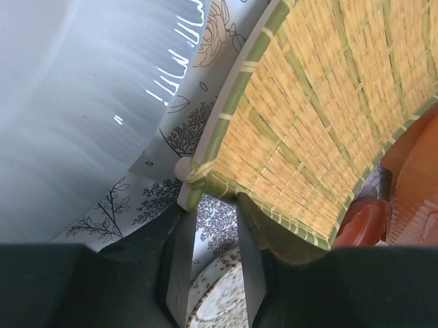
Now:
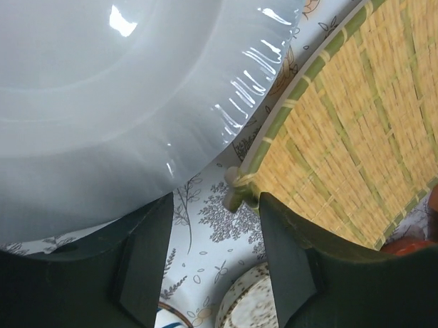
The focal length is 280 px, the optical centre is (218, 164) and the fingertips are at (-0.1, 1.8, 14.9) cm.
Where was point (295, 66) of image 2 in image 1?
[232, 26]
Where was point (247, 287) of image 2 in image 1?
[212, 283]
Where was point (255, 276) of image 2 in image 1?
[220, 269]
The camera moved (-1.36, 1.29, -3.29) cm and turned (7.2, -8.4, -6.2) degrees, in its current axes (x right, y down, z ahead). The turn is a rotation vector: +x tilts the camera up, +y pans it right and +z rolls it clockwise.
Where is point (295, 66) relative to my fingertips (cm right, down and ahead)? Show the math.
In image 1: (232, 26)
Lens distortion: small
Without the rotation = (232, 26) rotated by (-7.2, 8.4, 6.2) degrees = (285, 69)
Shift in x = 285 - 295 = -10 px
Pixels from centre = 285 - 218 = 67 px
Depth = (focal length * move right - pixels from centre * move ahead) / shift = (280 * (-1.36) - 67 * (-3.29)) / (-10) = (-380.8 - (-220.43)) / (-10) = -160.37 / (-10) = 16.0 cm
Right of the camera = (x - centre x) * depth / focal length = (295 - 218) * 16.0 / 280 = 4.4 cm
Down from the camera = (y - centre y) * depth / focal length = (66 - 164) * 16.0 / 280 = -5.6 cm
From the fingertips = (right, down, depth) - fingertips = (4.4, -5.6, 16.0) - (-0.1, 1.8, 14.9) = (4.5, -7.4, 1.1) cm
If I closed now, would that point be between the fingertips? no
